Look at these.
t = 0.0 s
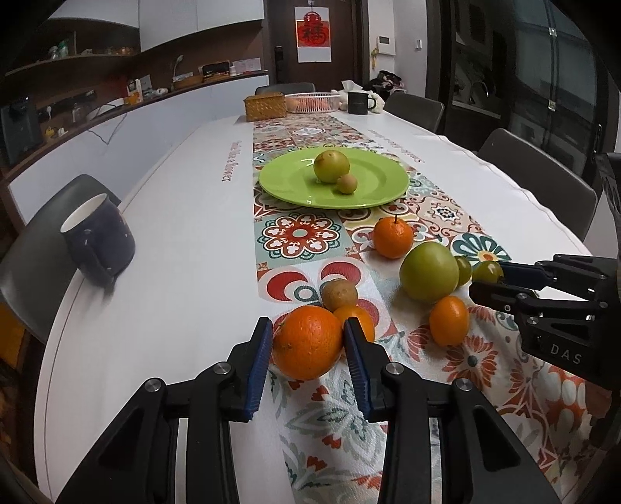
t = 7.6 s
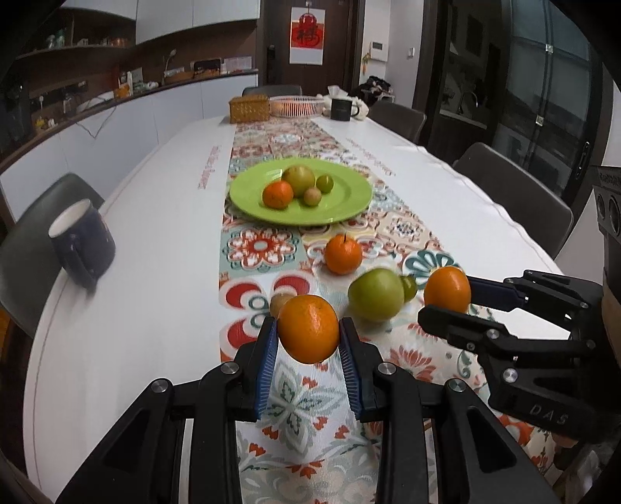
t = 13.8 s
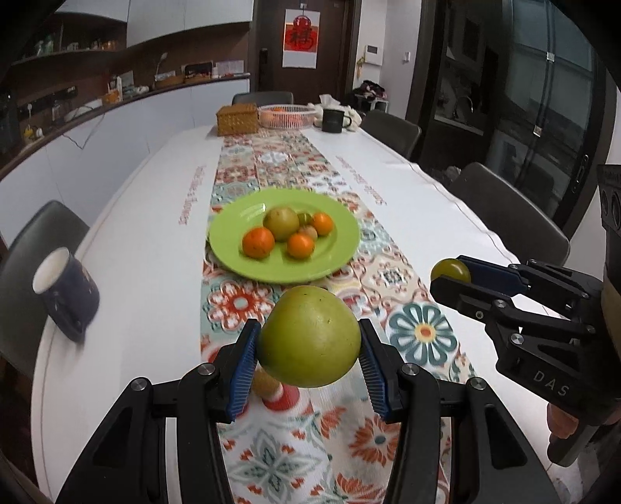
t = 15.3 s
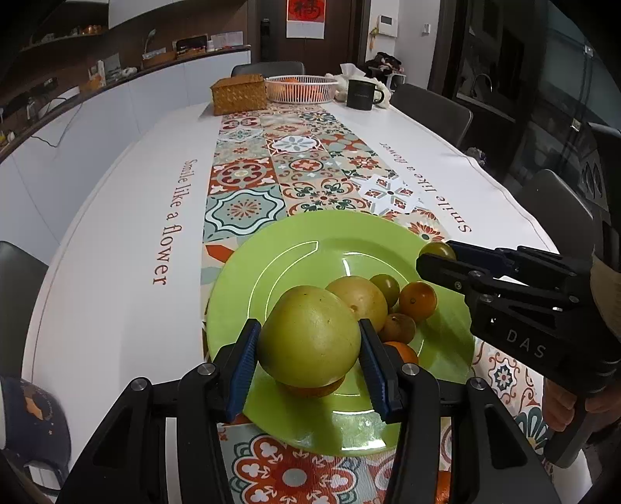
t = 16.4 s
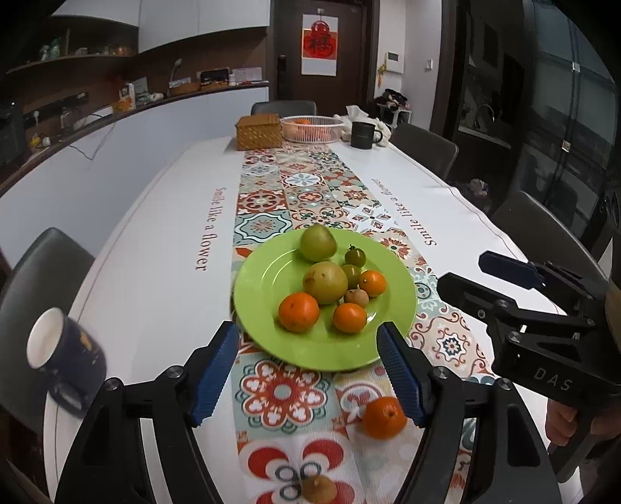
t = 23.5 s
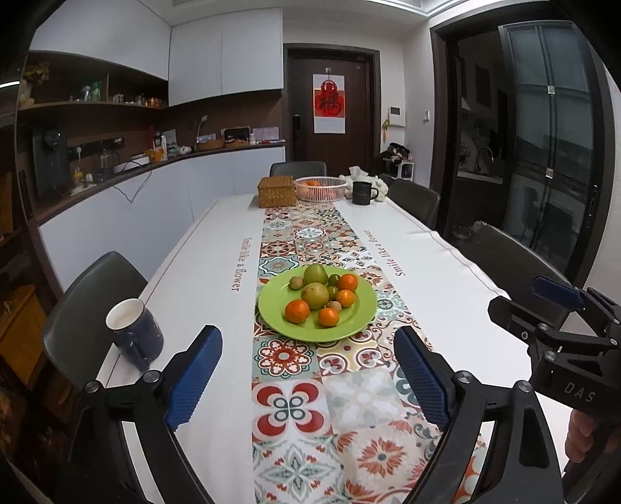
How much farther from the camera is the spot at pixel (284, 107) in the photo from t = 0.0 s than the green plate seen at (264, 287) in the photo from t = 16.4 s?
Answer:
0.509 m
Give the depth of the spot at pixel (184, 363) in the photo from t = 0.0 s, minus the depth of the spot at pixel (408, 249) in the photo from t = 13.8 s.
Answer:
-0.203 m
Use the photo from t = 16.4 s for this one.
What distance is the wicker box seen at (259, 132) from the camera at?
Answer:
0.706 m
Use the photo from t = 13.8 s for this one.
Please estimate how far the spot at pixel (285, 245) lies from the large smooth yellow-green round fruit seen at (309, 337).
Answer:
0.250 m
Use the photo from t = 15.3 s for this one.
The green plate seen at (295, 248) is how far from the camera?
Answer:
0.219 m
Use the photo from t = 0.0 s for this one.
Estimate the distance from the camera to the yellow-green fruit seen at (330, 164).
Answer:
0.297 m
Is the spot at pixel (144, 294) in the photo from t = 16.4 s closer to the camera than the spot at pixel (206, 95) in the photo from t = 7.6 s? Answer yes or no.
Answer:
Yes
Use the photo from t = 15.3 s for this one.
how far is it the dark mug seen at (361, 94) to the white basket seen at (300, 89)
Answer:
0.185 m
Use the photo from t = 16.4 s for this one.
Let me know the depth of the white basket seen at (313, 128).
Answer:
0.763 m
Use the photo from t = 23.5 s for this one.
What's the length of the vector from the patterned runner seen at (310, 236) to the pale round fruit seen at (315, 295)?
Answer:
0.344 m
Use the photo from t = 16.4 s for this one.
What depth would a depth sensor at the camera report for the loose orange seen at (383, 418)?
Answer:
0.156 m
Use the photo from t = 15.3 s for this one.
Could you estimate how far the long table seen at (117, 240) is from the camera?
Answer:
0.240 m
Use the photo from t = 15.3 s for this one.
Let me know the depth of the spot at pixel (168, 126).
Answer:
0.540 m
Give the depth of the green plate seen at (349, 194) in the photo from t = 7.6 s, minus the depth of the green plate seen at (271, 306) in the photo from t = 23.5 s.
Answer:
-0.069 m
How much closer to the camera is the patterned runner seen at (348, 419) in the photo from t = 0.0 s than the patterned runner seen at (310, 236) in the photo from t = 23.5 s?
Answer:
0.599 m
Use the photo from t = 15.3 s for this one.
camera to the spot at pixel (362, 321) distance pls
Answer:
0.115 m
